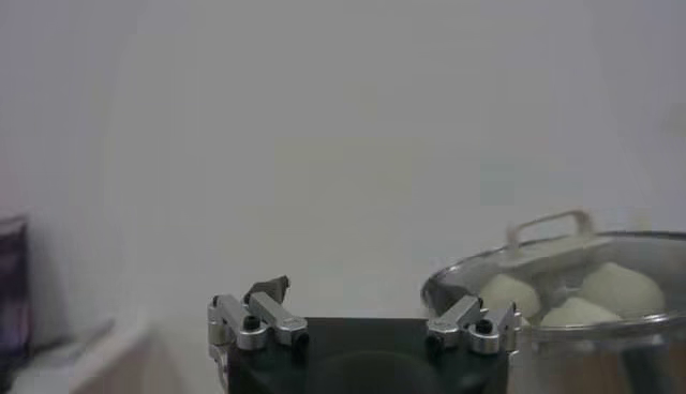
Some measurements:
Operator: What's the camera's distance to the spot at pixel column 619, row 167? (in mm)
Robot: Roughly 643 millimeters from the viewpoint.
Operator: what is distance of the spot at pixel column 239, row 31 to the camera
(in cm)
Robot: Roughly 60.9 centimeters from the viewpoint.
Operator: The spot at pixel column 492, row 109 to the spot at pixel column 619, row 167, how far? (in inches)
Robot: It comes to 10.4 inches.
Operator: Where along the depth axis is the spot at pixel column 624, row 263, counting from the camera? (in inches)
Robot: 17.0 inches.
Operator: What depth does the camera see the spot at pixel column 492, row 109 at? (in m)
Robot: The depth is 0.623 meters.
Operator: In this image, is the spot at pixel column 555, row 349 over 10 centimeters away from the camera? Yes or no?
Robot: Yes.
